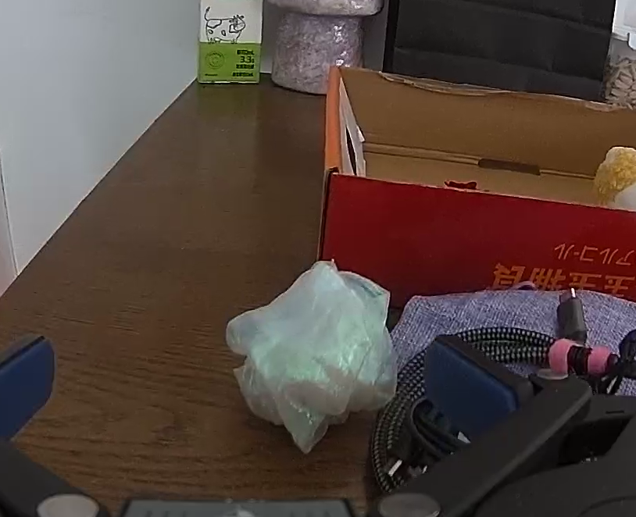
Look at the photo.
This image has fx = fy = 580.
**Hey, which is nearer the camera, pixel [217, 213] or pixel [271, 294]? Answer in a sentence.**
That's pixel [271, 294].

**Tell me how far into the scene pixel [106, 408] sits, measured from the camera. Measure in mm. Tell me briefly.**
About 221 millimeters.

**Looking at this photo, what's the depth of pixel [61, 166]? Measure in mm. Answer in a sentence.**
It's 825 millimeters away.

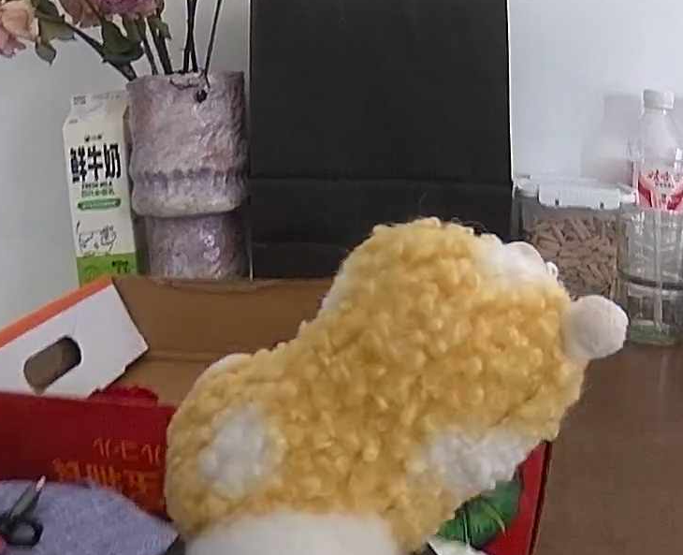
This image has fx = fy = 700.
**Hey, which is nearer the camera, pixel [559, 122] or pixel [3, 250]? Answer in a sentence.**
That's pixel [559, 122].

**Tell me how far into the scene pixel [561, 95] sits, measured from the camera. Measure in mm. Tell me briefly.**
About 704 millimeters.

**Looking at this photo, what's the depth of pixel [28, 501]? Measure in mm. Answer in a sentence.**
It's 257 millimeters away.

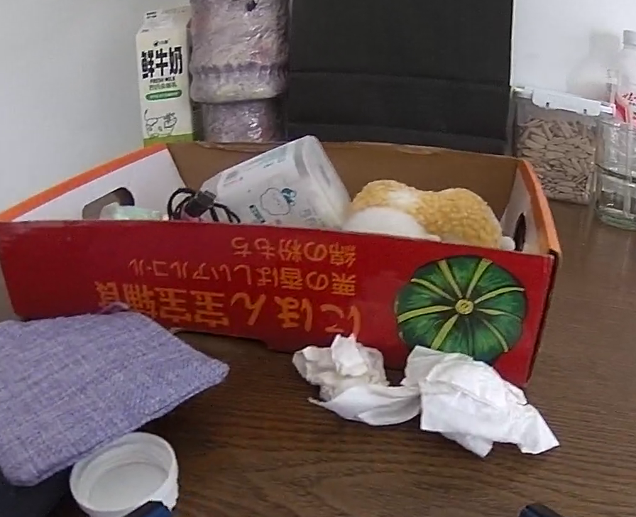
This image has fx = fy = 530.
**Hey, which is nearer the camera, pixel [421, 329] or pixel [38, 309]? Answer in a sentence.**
That's pixel [421, 329].

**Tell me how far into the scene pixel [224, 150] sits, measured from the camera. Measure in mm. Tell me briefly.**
About 481 millimeters.

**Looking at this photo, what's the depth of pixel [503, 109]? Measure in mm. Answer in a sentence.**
It's 543 millimeters away.

